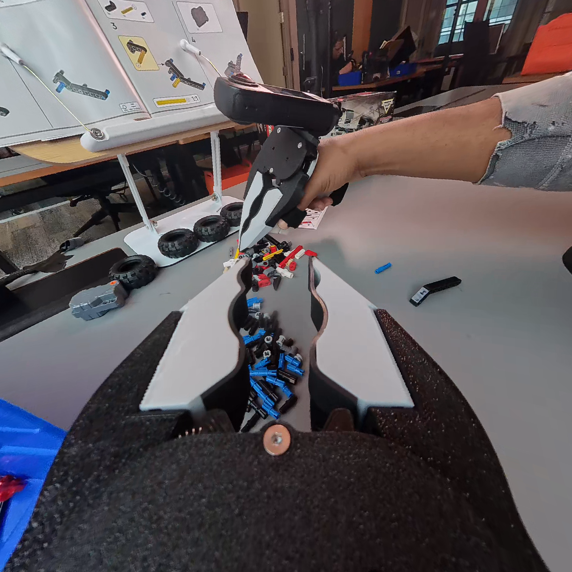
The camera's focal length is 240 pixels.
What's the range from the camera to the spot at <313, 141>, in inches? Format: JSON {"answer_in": 9.6}
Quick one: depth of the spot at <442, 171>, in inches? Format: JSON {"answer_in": 10.6}
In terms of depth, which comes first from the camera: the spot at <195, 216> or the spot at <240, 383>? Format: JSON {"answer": "spot at <240, 383>"}
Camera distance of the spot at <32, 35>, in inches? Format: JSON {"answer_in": 9.1}
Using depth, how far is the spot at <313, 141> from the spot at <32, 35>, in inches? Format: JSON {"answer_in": 11.3}
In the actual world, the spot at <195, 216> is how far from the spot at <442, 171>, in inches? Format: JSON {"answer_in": 14.8}
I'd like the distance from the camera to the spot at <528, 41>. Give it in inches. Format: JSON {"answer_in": 142.4}
